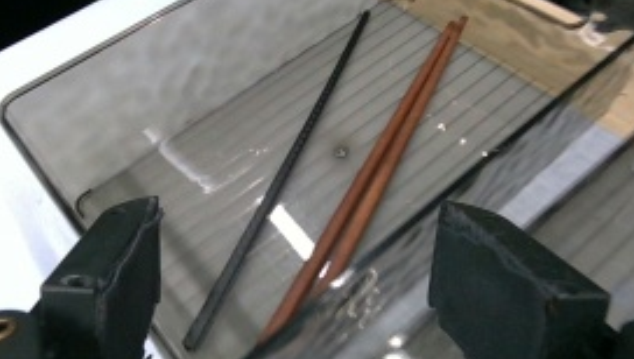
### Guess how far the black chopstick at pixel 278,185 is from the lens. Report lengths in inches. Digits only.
10.3

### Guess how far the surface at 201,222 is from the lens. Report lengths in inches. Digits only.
9.9

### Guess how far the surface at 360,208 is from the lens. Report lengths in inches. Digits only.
9.8

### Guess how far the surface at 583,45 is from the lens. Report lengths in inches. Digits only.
11.3

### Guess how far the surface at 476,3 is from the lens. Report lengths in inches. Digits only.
12.5

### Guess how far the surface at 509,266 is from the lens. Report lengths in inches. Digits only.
3.2

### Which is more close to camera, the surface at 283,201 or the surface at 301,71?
surface at 283,201

